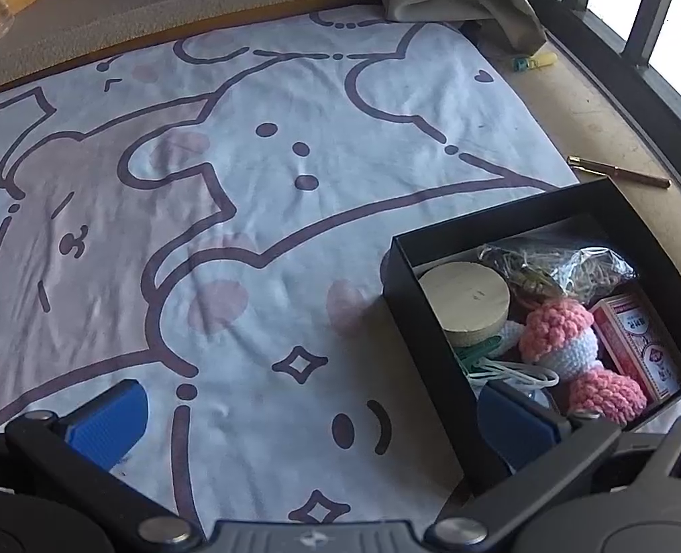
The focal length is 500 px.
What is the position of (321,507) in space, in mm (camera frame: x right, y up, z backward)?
(-10, -140, -281)

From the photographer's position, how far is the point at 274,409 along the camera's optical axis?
1.033 ft

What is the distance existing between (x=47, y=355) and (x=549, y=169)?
467mm

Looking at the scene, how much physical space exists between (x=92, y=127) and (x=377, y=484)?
17.63 inches

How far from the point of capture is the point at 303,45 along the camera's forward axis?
0.542 m

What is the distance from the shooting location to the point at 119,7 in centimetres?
51.2

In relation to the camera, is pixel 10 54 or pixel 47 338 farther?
pixel 10 54

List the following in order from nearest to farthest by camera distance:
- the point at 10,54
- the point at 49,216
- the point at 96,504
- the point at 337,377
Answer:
1. the point at 96,504
2. the point at 337,377
3. the point at 49,216
4. the point at 10,54

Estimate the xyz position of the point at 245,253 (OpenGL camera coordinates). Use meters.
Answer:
(-0.072, 0.017, -0.379)

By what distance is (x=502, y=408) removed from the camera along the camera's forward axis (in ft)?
0.399

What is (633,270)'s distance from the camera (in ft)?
1.063

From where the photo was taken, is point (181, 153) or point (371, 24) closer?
point (181, 153)

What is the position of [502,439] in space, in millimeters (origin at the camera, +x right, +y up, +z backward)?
(42, -42, -120)

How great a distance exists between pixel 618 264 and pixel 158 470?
13.54 inches

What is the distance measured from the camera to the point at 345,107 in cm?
47.4

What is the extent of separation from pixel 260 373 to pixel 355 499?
0.342 ft

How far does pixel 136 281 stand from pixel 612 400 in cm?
34.7

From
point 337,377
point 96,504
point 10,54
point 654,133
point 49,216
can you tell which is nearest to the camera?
point 96,504

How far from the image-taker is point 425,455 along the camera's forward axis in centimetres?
29.8

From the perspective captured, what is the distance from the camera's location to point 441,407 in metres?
0.305

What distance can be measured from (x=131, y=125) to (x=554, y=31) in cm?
52.5

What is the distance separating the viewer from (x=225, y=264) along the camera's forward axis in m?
0.374

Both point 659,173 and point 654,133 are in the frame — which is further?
point 659,173
